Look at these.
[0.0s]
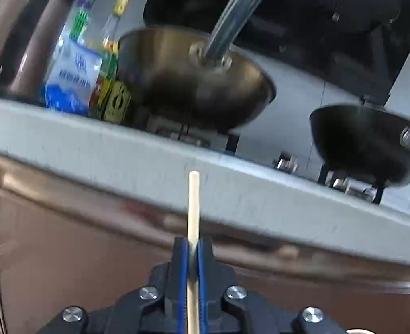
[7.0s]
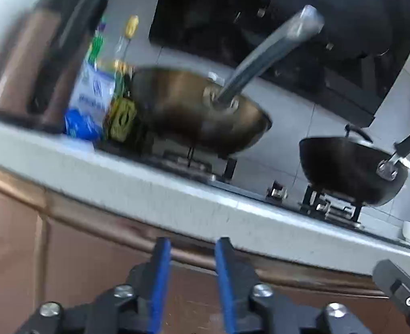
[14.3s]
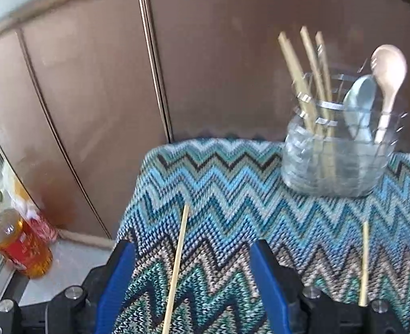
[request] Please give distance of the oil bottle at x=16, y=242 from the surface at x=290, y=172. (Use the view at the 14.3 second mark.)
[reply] about 30.7 in
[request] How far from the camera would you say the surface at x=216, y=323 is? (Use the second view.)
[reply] about 10.2 in
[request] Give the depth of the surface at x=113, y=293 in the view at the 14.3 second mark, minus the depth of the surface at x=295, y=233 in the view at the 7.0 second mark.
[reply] -6.9 in
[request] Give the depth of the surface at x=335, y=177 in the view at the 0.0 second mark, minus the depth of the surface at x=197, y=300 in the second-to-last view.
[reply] 10.6 in
